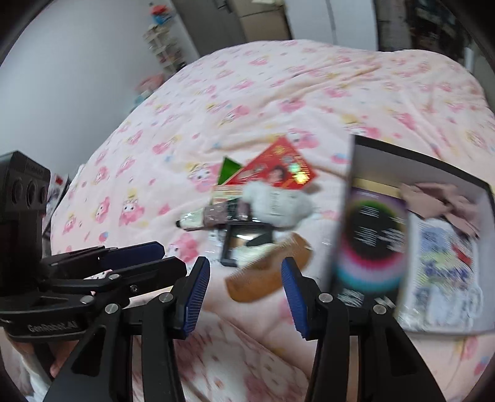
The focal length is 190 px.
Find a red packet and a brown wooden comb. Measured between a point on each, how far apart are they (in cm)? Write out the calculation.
Red packet: pixel (275, 170), depth: about 30.5 cm
Brown wooden comb: pixel (269, 272), depth: about 24.9 cm
Offset across the image: about 15.0 cm
Depth offset = 30.5 - 24.9 = 5.6 cm
Total distance = sqrt(offset across the image^2 + depth offset^2) = sqrt(15.0^2 + 5.6^2) = 16.0 cm
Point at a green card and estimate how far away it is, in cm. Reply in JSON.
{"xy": [229, 168], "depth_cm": 34.7}
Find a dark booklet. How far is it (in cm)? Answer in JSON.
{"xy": [368, 234], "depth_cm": 20.9}
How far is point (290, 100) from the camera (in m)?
0.447
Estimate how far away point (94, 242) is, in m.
0.371
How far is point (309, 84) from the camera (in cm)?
47.1
